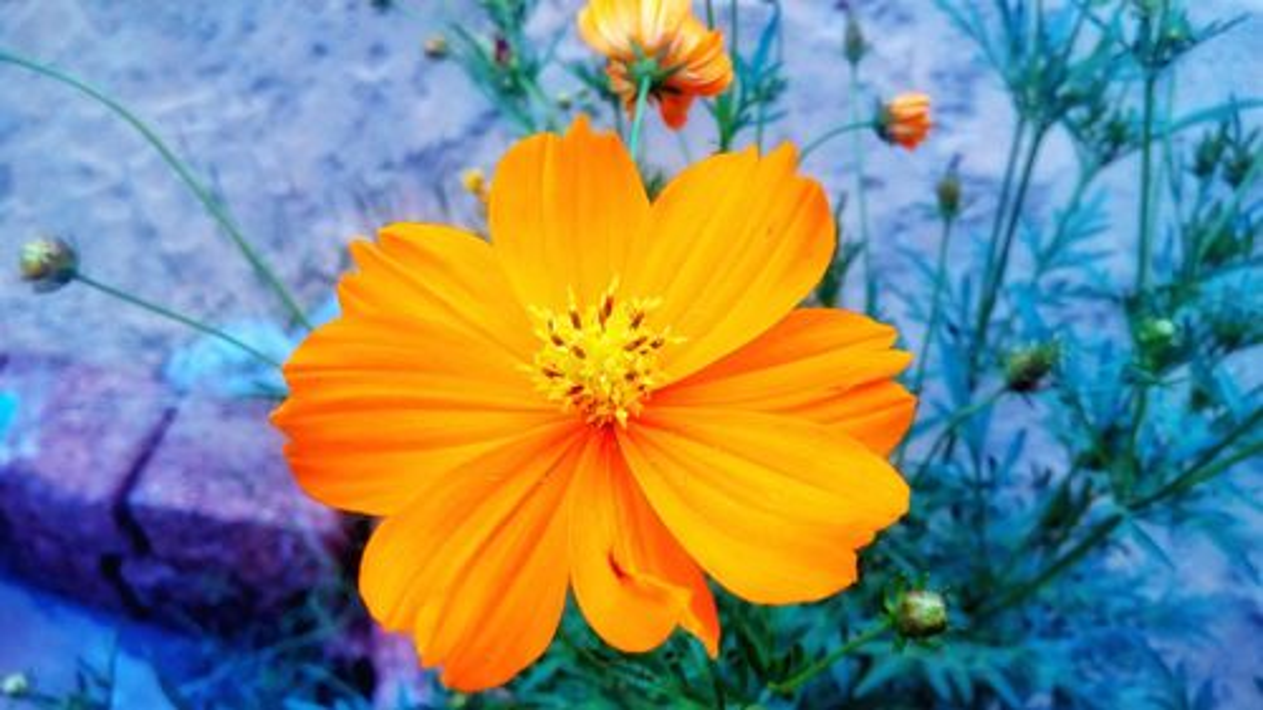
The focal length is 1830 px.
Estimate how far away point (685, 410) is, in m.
0.174
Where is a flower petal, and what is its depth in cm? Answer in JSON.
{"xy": [764, 499], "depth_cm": 16.7}
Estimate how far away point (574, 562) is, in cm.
16.4
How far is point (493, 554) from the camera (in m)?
0.164
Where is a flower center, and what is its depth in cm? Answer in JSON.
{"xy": [599, 357], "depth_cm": 17.0}
